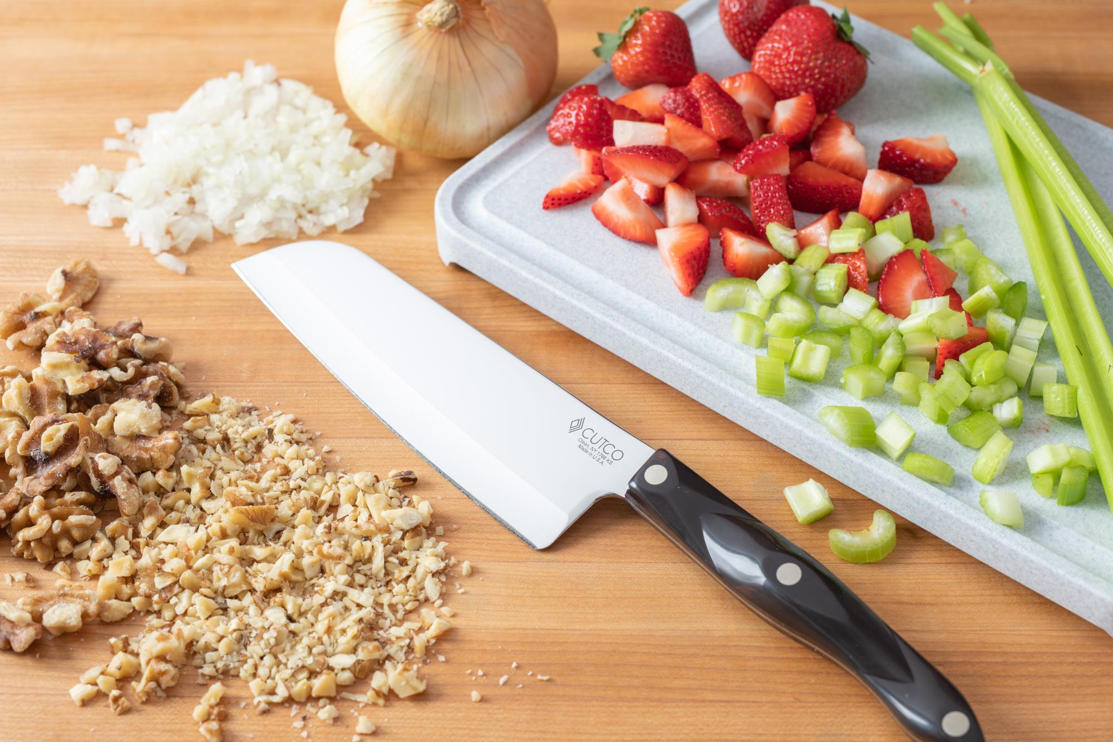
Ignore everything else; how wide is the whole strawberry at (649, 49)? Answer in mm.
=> It measures about 40 mm.
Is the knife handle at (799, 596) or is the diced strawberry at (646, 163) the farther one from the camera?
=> It would be the diced strawberry.
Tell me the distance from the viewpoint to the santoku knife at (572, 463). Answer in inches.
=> The camera is 18.1 in from the santoku knife at (572, 463).
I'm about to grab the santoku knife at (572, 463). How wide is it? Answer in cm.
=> About 4.7 cm across.
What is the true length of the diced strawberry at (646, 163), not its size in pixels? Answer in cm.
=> 3.1 cm or so.
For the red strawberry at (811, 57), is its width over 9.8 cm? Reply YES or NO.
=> NO.
